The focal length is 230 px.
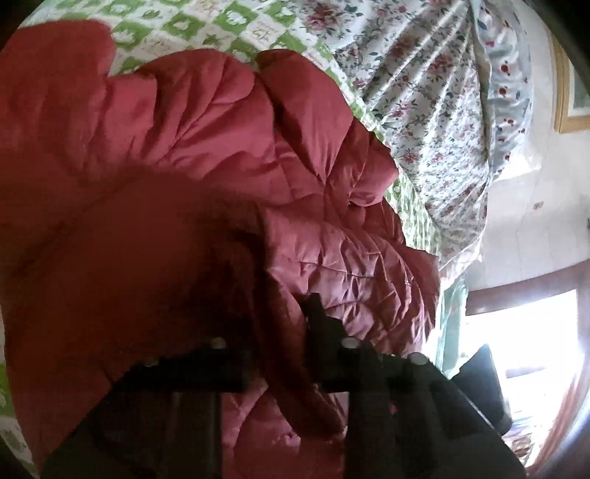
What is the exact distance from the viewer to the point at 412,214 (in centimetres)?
52.4

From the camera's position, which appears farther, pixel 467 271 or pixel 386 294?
pixel 467 271

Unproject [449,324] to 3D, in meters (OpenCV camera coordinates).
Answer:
(1.186, 0.595, 1.229)

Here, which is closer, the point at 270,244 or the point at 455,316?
the point at 270,244

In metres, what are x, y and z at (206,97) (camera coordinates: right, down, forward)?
(-0.049, -0.091, 0.117)

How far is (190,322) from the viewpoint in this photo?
0.319 feet

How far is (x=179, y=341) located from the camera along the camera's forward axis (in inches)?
3.58

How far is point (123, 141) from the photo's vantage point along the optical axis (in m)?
0.08

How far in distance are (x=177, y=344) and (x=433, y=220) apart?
858 millimetres

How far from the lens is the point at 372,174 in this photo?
28.5cm

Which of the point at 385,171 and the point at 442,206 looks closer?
the point at 385,171

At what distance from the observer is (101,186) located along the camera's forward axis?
7.4 centimetres

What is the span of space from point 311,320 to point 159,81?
0.16m

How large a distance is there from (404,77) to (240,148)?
0.33 metres

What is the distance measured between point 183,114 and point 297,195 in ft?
0.39

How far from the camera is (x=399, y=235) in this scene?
35.3 cm

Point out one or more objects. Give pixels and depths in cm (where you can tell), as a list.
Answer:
- red quilted jacket (184, 147): 10.8 cm
- bright window (524, 332)

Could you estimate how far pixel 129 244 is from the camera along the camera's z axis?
0.277 feet
